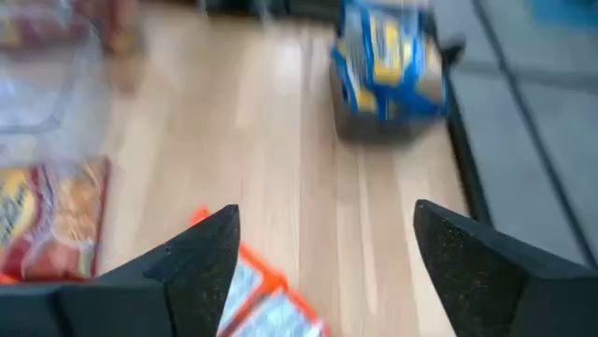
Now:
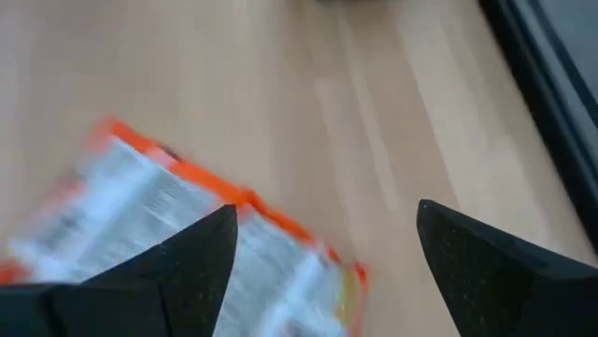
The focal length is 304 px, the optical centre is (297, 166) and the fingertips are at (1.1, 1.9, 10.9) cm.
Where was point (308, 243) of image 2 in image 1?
[313, 322]
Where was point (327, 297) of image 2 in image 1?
out of view
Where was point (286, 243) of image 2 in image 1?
[300, 320]
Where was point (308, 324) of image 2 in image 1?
out of view
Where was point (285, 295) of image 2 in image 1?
out of view
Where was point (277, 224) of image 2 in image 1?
[296, 303]
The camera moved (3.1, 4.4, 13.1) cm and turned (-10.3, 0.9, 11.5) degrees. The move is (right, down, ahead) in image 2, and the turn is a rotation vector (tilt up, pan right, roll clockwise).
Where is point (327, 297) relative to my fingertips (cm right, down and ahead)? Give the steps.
Same point in image 1: out of view, so can't triangulate
Depth ≈ 18.4 cm
Right of the camera = (x − centre x) × depth ÷ focal length = (327 − 297) × 18.4 ÷ 304 = 1.8 cm
Down from the camera = (y − centre y) × depth ÷ focal length = (297 − 166) × 18.4 ÷ 304 = 7.9 cm
From the fingertips = (right, down, depth) − fingertips = (1.8, 7.9, 18.4) − (1.1, 1.9, 10.9) = (0.7, 6.0, 7.5) cm
Is that point where the fingertips would close? no
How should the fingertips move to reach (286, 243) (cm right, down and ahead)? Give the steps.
Same point in image 1: (300, 320)
Lens distortion: small
Corrected for the turn = (300, 320) rotated by (10.3, -0.9, -11.5) degrees = (318, 254)
Disparity in x = 318 − 286 = 32 px
Pixels from centre = 318 − 297 = 21 px
Depth = (focal length × move right − pixels from centre × move ahead) ÷ disparity = (304 × 3.1 − 21 × 13.1) ÷ 32 = (942.4 − 275.1) ÷ 32 = 667.3 ÷ 32 = 20.9 cm
Right of the camera = (x − centre x) × depth ÷ focal length = (286 − 297) × 20.9 ÷ 304 = -0.8 cm
Down from the camera = (y − centre y) × depth ÷ focal length = (243 − 166) × 20.9 ÷ 304 = 5.3 cm
From the fingertips = (right, down, depth) − fingertips = (-0.8, 5.3, 20.9) − (1.1, 1.9, 10.9) = (-1.9, 3.4, 10.0) cm
Is that point where the fingertips would close? no
